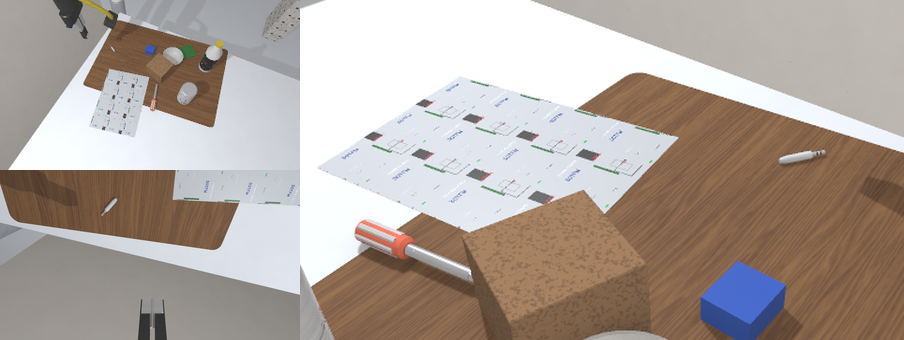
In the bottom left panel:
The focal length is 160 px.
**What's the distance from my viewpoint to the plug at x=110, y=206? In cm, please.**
Somewhere near 29.6 centimeters.

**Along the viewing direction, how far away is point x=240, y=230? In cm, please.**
Its depth is about 32.1 centimeters.

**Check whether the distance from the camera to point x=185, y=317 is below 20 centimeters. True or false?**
false

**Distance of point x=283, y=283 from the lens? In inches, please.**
Roughly 15.2 inches from the viewpoint.

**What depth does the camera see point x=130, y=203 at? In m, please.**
Close to 0.300 meters.

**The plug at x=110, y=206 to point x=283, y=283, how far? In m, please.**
Somewhere around 0.445 meters.

